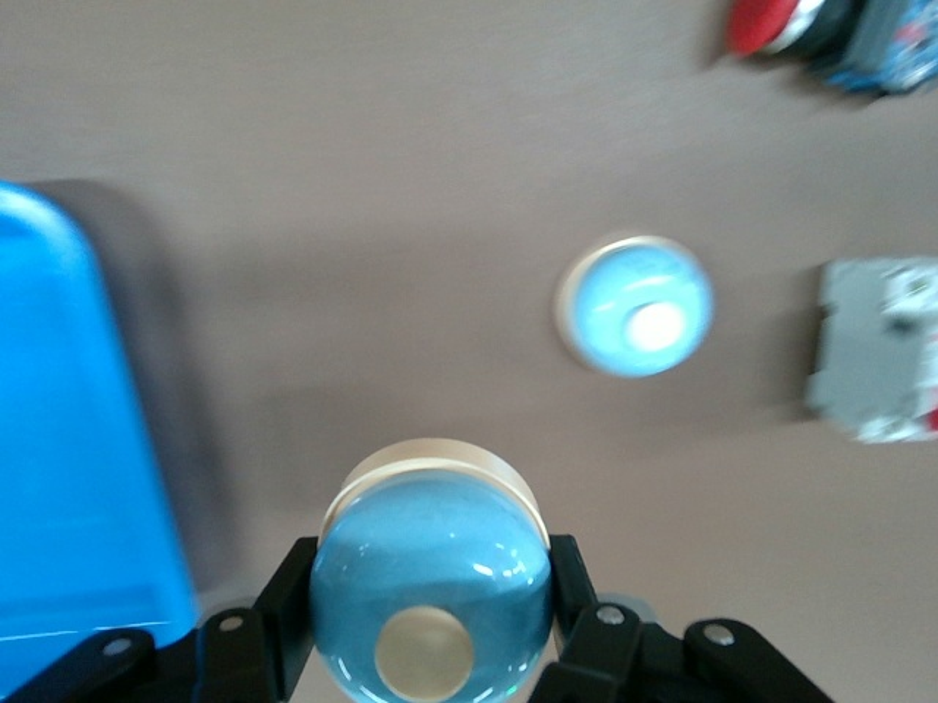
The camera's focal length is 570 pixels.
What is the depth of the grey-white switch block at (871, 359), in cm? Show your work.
True size ~ 8.1 cm
Edge pixels: (871, 258), (871, 443)
Size in the image = 443 - 258 = 185 px
Distance from the camera = focal length * true size / size in the image = 570 * 8.1 / 185 = 25.0 cm
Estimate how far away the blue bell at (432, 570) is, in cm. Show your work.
True size ~ 5.3 cm
Edge pixels: (311, 570), (550, 570)
Size in the image = 550 - 311 = 239 px
Distance from the camera = focal length * true size / size in the image = 570 * 5.3 / 239 = 12.6 cm
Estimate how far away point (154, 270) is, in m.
0.26
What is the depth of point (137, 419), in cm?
25.0
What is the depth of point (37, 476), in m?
0.28
